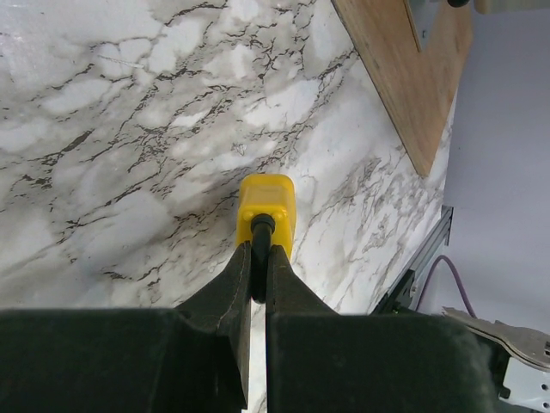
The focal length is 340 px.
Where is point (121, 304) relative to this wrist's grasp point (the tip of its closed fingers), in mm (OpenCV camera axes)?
(-65, 24, 3)

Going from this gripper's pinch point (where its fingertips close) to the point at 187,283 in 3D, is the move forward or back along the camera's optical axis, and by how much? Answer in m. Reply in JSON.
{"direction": "forward", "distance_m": 0.032}

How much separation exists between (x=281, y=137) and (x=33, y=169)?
137mm

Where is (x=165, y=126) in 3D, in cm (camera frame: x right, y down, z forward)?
(-5.0, -3.8, 15.0)

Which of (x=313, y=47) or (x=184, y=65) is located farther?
(x=313, y=47)

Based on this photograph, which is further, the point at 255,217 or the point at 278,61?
the point at 278,61

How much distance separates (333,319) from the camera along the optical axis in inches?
1.35

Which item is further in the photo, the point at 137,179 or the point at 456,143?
the point at 456,143

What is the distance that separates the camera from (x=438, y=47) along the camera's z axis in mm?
377

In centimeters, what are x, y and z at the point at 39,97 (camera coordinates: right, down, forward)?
(-8.0, -3.8, 11.1)

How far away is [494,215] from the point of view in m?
0.624

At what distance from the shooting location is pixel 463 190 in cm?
63.8

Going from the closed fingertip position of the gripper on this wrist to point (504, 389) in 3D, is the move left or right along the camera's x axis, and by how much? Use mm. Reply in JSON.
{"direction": "right", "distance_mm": 27}

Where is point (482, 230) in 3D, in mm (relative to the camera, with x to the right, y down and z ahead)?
(400, 38, 651)

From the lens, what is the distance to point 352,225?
13.14 inches

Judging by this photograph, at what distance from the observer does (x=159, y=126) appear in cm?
14.8

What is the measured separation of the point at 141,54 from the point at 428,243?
22.82 inches

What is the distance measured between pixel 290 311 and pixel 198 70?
12.6 cm

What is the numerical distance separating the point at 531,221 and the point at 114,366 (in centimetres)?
72.9

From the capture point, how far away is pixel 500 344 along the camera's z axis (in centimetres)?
38.7

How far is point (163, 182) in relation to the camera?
0.512 ft

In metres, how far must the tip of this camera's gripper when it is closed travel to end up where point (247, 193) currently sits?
0.029

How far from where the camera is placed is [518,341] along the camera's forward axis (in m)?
0.392

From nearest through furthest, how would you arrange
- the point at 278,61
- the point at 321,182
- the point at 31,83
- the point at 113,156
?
the point at 31,83
the point at 113,156
the point at 278,61
the point at 321,182

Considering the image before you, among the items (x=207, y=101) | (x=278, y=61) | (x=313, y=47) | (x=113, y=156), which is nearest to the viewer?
(x=113, y=156)

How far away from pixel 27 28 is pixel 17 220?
6.2 centimetres

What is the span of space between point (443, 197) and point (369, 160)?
37.1 cm
